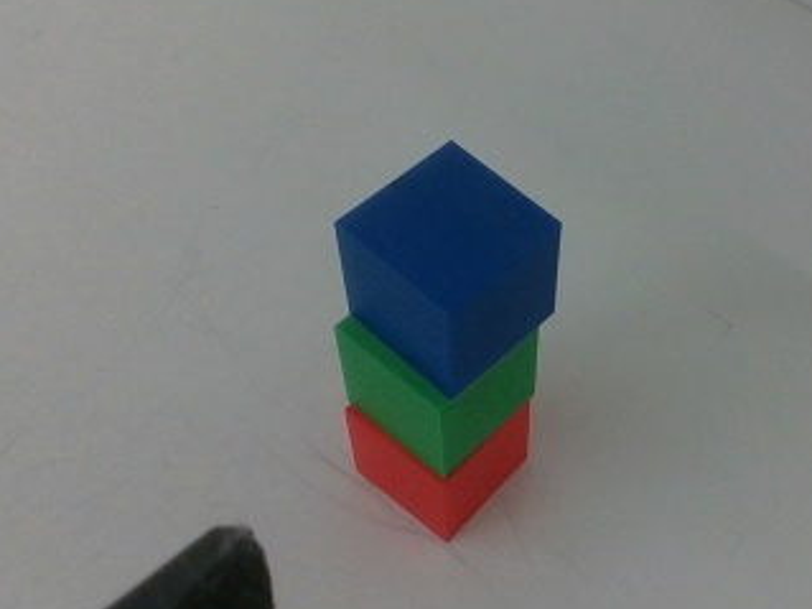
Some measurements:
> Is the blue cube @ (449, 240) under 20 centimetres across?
yep
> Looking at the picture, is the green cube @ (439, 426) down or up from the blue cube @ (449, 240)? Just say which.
down
